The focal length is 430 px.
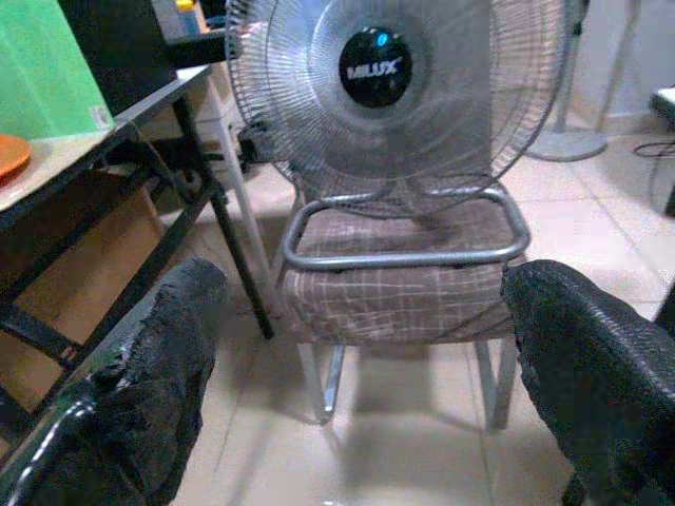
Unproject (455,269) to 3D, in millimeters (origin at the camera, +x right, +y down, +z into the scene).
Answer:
(158, 28, 578)

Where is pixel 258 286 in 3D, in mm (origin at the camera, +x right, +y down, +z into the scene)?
(-202, 97, 1089)

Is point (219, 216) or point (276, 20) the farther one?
point (219, 216)

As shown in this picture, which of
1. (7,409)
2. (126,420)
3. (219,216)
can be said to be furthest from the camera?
(219,216)

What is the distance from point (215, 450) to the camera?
84.9 cm

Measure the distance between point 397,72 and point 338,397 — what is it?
662mm

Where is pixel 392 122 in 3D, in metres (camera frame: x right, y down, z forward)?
(0.068, -0.156, 0.530)

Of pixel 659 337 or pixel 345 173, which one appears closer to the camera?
pixel 659 337

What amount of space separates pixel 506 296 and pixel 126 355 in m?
0.079

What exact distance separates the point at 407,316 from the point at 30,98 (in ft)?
1.825

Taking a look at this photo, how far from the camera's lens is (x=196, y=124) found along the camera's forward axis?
2.835ft

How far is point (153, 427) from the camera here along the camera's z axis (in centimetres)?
6.6

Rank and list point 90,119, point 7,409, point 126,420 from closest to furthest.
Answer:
point 126,420 < point 7,409 < point 90,119

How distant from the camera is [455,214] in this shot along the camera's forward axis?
672 millimetres

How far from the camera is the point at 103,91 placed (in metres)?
0.538

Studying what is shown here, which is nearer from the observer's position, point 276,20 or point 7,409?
point 7,409

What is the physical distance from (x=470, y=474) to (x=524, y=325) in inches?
30.86

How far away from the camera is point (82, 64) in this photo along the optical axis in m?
0.493

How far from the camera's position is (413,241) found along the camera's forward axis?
0.639m

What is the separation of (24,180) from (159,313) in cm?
45.5

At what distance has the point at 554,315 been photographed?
0.078 metres

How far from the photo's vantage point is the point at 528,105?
50.1cm

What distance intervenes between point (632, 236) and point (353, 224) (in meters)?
0.898
